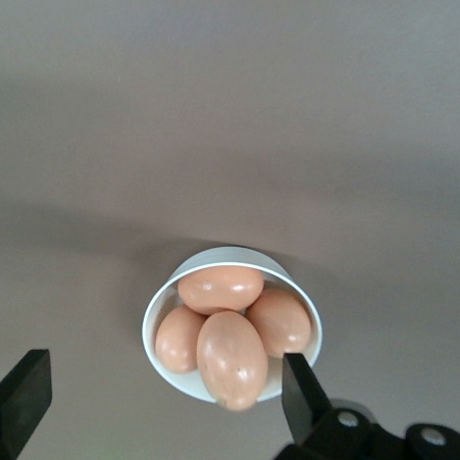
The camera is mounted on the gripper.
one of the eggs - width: 4.2 centimeters
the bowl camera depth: 25.9 centimeters
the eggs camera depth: 23.7 centimeters
